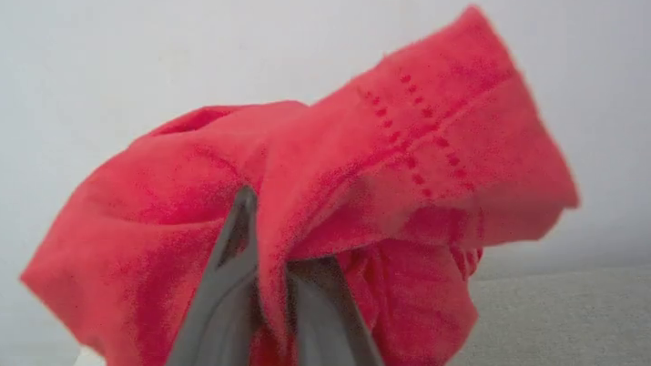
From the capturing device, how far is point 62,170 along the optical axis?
48.5 cm

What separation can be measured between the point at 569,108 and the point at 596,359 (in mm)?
225

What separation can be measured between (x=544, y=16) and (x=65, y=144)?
19.25 inches

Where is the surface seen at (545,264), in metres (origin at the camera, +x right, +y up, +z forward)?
(0.272, -0.101, 0.573)

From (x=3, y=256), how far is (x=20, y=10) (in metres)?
0.37

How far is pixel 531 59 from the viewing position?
40.7cm

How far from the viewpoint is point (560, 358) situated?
0.36 meters

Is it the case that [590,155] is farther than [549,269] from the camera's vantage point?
No

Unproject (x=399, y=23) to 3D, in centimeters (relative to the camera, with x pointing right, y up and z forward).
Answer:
(6.4, 13.9, 38.6)

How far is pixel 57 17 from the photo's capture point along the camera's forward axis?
1.239 feet

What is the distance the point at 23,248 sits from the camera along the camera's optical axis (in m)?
0.57

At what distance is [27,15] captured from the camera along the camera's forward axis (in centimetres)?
37.5

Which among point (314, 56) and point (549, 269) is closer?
point (314, 56)

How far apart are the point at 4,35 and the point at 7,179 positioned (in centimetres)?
18.9

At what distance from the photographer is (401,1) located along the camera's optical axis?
375 mm

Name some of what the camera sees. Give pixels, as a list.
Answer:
- red garment [399, 153]

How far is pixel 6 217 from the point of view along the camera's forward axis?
532 mm
